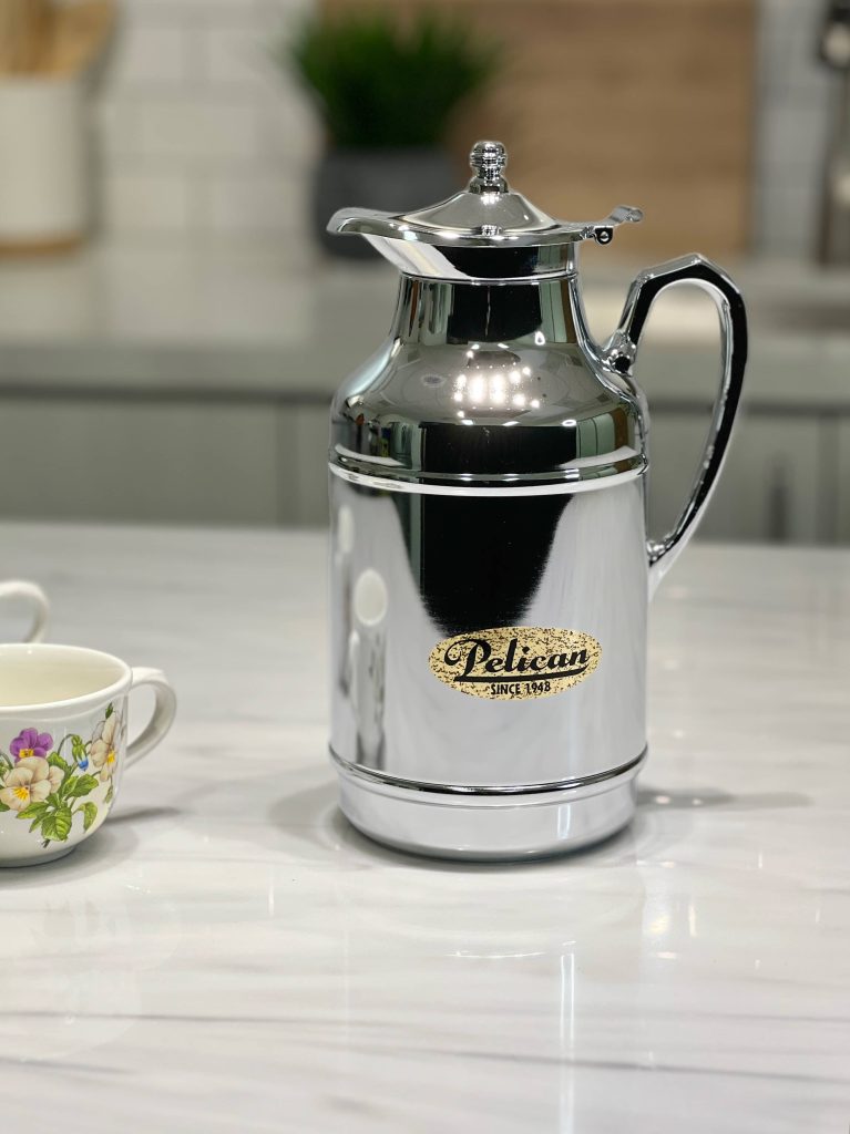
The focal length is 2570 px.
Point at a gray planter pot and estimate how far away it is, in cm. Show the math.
Location: (376, 188)
Edges: (314, 213), (450, 160)
Apparent size = √((450 − 314)² + (213 − 160)²) = 146 px
Real size ≈ 13.8 cm
Depth = focal length × real size ÷ apparent size = 2570 × 13.8 ÷ 146 = 242.9 cm
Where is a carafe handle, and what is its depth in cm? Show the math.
Location: (724, 394)
Edges: (653, 593), (690, 255)
Apparent size = √((690 − 653)² + (593 − 255)²) = 340 px
Real size ≈ 13.9 cm
Depth = focal length × real size ÷ apparent size = 2570 × 13.9 ÷ 340 = 105.1 cm
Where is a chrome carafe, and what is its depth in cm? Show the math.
Location: (500, 533)
Edges: (477, 856), (500, 147)
Apparent size = √((500 − 477)² + (856 − 147)²) = 709 px
Real size ≈ 28.0 cm
Depth = focal length × real size ÷ apparent size = 2570 × 28.0 ÷ 709 = 101.5 cm
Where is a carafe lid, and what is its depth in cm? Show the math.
Location: (480, 230)
Edges: (328, 230), (642, 217)
Apparent size = √((642 − 328)² + (230 − 217)²) = 314 px
Real size ≈ 12.4 cm
Depth = focal length × real size ÷ apparent size = 2570 × 12.4 ÷ 314 = 101.5 cm
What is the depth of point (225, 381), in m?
2.079
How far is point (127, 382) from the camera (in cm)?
209.4
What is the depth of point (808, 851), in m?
1.057
